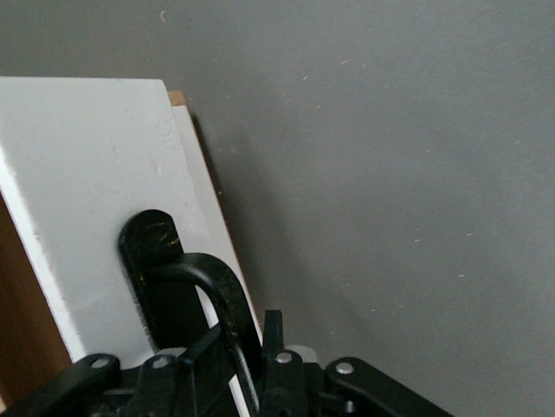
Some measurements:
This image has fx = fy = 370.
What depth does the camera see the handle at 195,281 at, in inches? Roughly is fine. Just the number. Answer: 6
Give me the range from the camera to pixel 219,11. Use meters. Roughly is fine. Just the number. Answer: 0.27
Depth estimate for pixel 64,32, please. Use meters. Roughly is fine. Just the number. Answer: 0.32
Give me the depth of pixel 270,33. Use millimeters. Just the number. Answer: 261
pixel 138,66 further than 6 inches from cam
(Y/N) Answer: Y
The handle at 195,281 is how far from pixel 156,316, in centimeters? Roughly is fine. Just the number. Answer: 2
